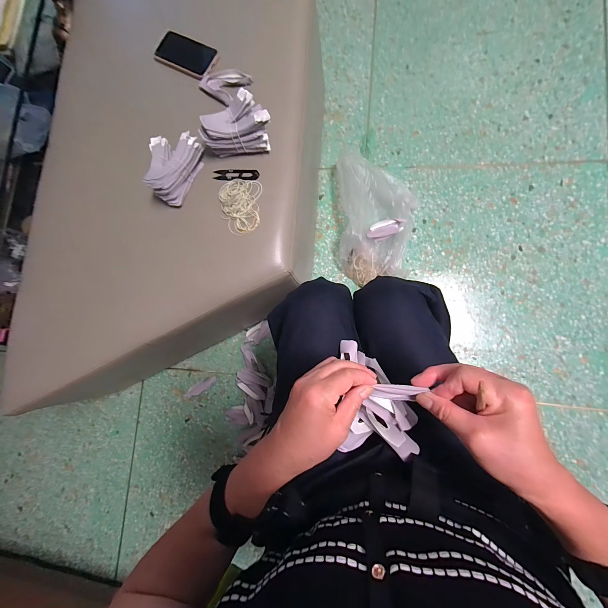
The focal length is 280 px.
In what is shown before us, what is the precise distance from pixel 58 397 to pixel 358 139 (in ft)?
3.71

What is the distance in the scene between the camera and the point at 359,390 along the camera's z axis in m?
0.30

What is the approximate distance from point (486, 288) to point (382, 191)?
0.43 metres

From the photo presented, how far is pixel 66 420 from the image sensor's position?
0.98 meters

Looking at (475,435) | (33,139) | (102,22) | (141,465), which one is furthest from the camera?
(33,139)

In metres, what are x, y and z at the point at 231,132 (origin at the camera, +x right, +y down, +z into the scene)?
(-0.139, -0.330, 0.547)

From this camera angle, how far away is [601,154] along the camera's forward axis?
85.8cm

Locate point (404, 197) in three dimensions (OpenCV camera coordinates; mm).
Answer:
(302, -320, 848)

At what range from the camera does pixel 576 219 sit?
2.781ft

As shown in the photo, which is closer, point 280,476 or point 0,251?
point 280,476

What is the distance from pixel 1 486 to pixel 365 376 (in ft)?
4.72

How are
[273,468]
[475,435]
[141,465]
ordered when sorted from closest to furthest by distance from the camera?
[475,435] → [273,468] → [141,465]

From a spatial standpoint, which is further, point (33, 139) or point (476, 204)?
point (33, 139)

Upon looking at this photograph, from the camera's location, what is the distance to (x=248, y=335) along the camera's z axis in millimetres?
920

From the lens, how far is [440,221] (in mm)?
899

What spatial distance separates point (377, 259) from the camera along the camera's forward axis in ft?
2.76

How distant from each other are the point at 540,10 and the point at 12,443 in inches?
91.86

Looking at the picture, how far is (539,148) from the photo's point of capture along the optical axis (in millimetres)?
883

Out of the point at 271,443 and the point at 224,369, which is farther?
the point at 224,369

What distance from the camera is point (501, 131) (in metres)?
0.91

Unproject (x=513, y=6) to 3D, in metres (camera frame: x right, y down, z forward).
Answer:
(0.700, -0.992, 0.947)

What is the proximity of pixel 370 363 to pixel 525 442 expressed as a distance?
0.21 m

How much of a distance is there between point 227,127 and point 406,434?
61.7 centimetres
